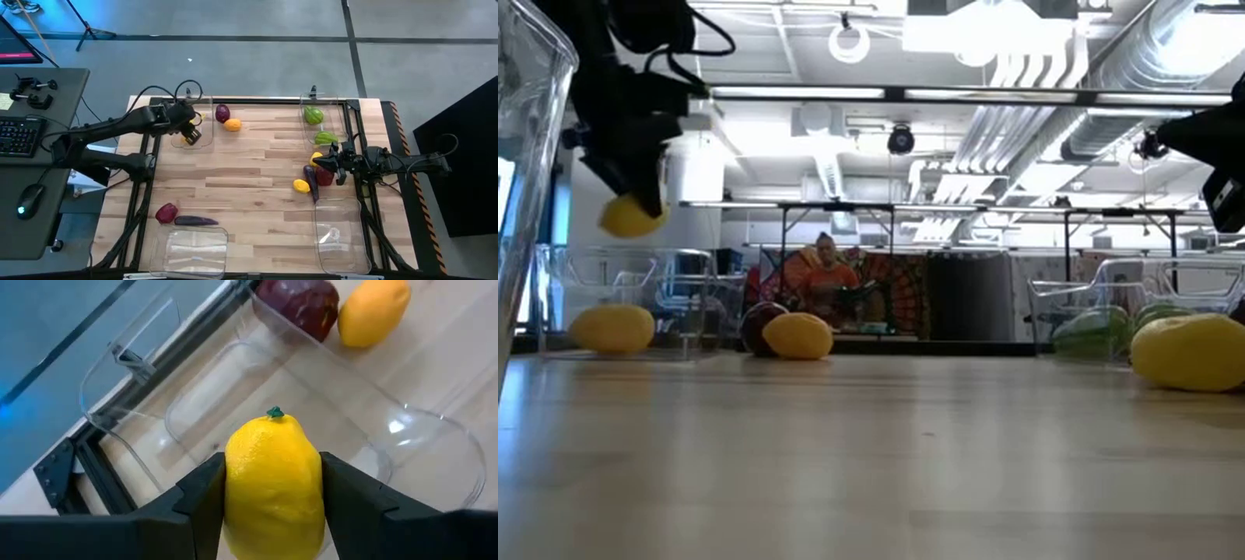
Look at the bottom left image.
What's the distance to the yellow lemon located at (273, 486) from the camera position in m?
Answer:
0.089 metres.
